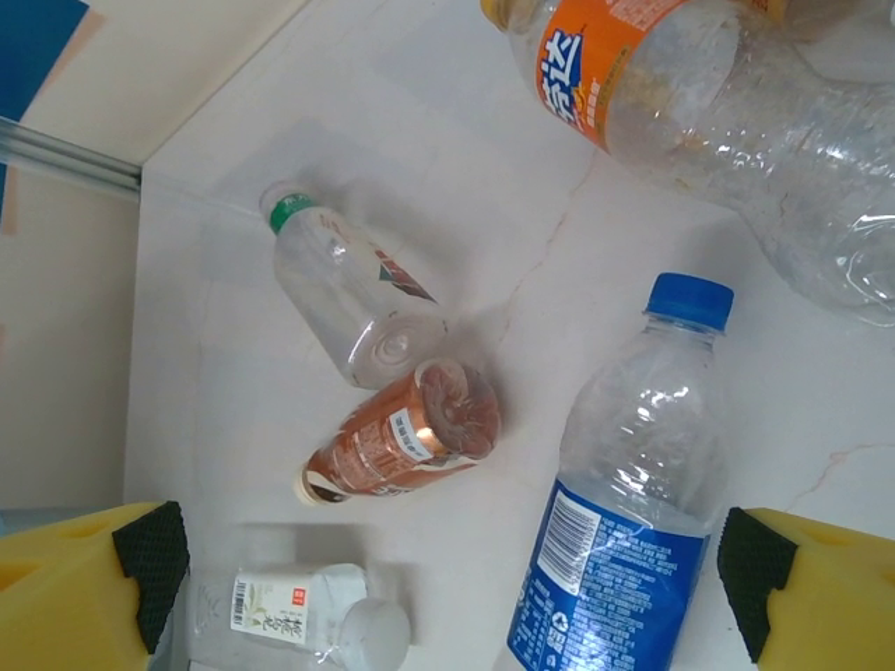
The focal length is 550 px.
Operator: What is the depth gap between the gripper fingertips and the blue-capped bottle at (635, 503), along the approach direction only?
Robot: 8.9 centimeters in the pointing direction.
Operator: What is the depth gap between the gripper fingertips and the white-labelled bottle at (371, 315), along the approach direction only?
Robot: 19.7 centimeters in the pointing direction.
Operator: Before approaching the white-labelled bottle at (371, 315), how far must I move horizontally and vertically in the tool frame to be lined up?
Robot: Shift 4.2 centimeters to the left and 4.9 centimeters down.
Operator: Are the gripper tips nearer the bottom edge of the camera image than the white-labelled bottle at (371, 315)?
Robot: Yes.
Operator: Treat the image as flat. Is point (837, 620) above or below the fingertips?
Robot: In the image, point (837, 620) is below the fingertips.
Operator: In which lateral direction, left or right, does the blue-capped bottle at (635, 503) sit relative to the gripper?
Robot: Easy: right.
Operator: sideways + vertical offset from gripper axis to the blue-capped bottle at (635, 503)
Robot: To center the blue-capped bottle at (635, 503) on the tool axis, the gripper moves 7.0 centimeters to the right and 7.8 centimeters down.
